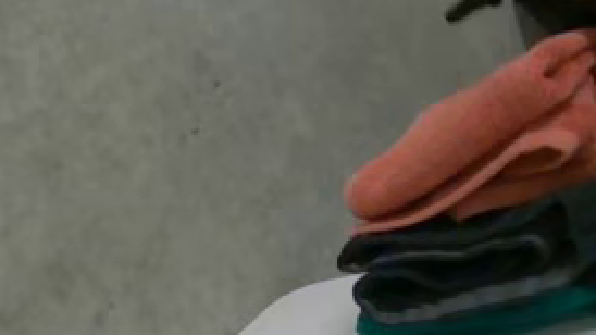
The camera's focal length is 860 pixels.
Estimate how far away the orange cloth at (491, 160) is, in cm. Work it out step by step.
Actual size ≈ 8.2 cm
Edges: (468, 90), (506, 205)
Apparent size = √((506 - 468)² + (205 - 90)²) = 121 px
Distance from the camera = focal length × actual size / apparent size = 860 × 8.2 / 121 = 58.3 cm
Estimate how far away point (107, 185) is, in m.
0.84
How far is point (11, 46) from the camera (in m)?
0.79
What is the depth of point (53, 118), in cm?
80.7
